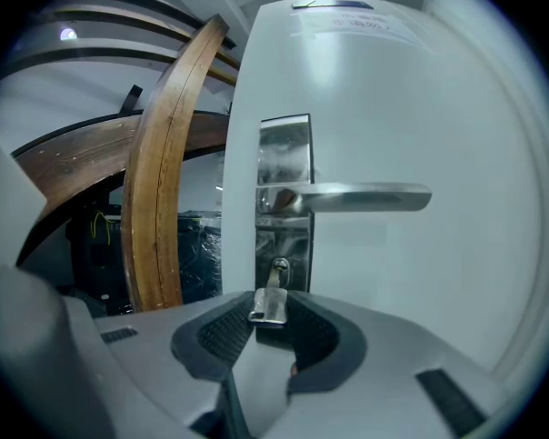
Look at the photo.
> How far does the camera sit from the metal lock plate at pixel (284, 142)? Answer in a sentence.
The depth is 0.155m.
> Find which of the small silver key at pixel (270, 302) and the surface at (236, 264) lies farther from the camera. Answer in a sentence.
The surface at (236, 264), it's more distant.
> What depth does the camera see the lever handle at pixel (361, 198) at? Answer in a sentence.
The camera is 0.080m from the lever handle at pixel (361, 198).
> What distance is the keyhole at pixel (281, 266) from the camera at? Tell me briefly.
0.152m from the camera.
